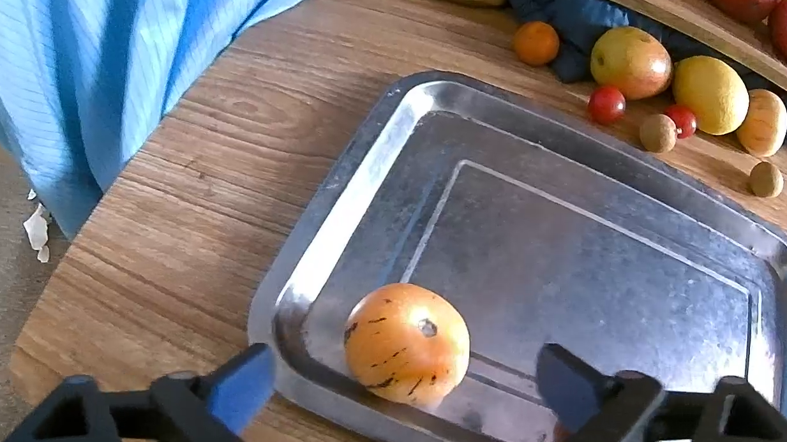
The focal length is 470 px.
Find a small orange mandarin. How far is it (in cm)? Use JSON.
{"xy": [537, 42], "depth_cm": 28.4}
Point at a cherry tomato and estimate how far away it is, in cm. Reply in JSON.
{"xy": [608, 99], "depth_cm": 26.5}
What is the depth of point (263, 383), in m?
0.117
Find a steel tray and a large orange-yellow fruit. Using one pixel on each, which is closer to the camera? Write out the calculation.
Steel tray: at (477, 194), depth ≈ 23.3 cm
Large orange-yellow fruit: at (406, 338), depth ≈ 15.0 cm
Comparison: 15.0 < 23.3
Closer to the camera: large orange-yellow fruit
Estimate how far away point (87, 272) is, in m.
0.185
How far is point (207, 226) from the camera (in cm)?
20.6
